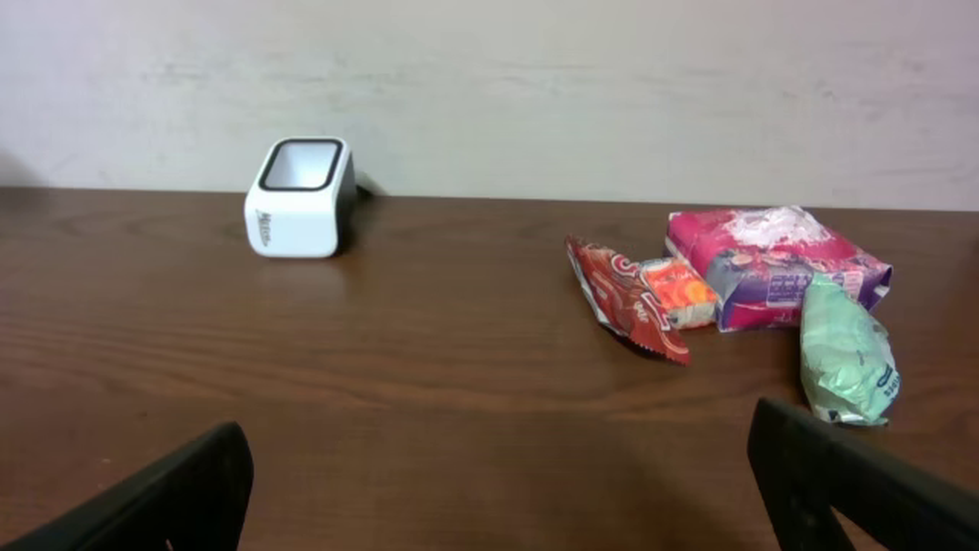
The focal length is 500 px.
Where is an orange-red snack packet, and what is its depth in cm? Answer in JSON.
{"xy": [689, 297], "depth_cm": 38.1}
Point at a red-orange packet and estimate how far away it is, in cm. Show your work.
Location: (623, 303)
Edge pixels: (597, 318), (647, 288)
Span in pixels = √((647 - 597)² + (318 - 288)²) = 58 px
Physical span ≈ 4.7 cm
Depth = focal length · physical span / span in pixels = 500 · 4.7 / 58 = 40.5 cm
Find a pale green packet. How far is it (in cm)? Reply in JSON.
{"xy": [851, 380], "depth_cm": 28.7}
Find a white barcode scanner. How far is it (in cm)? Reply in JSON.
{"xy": [300, 199], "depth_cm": 45.4}
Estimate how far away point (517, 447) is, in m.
0.299
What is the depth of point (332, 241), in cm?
46.7
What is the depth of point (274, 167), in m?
0.490
